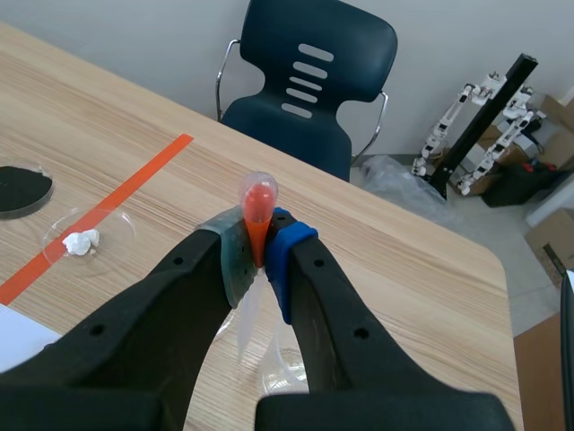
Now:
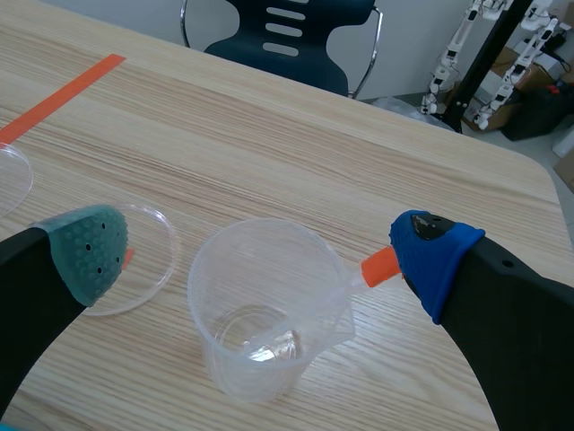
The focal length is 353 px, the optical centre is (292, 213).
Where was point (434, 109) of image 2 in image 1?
[423, 172]
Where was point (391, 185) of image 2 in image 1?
[386, 265]
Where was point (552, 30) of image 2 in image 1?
[528, 120]
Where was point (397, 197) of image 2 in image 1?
[390, 275]
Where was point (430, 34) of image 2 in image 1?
[425, 107]
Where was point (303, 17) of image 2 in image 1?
[320, 88]
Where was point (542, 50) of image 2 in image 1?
[521, 132]
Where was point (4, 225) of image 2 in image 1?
[122, 274]
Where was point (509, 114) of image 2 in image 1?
[489, 183]
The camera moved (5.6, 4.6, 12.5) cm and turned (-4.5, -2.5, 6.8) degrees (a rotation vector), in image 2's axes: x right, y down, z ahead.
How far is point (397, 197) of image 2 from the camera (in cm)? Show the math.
In image 1: (390, 275)
Lens distortion: small
With the camera's turn undone = (390, 275) rotated by (4.5, 2.5, -6.8) degrees = (411, 235)
Shift in y = 235 − 197 = 38 px
Pixels from centre = 235 − 213 = 22 px
Depth = (focal length × move down − pixels from centre × move ahead) / shift = (353 × 4.6 − 22 × 12.5) / 38 = (1623.8 − 275) / 38 = 1348.8 / 38 = 35.5 cm
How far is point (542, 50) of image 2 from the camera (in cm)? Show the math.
In image 1: (521, 132)
Lens distortion: small
With the camera's turn undone = (521, 132) rotated by (4.5, 2.5, -6.8) degrees = (536, 70)
Shift in y = 70 − 50 = 20 px
Pixels from centre = 70 − 213 = -143 px
Depth = (focal length × move down − pixels from centre × move ahead) / shift = (353 × 4.6 − (-143) × 12.5) / 20 = (1623.8 − (-1787.5)) / 20 = 3411.3 / 20 = 170.6 cm
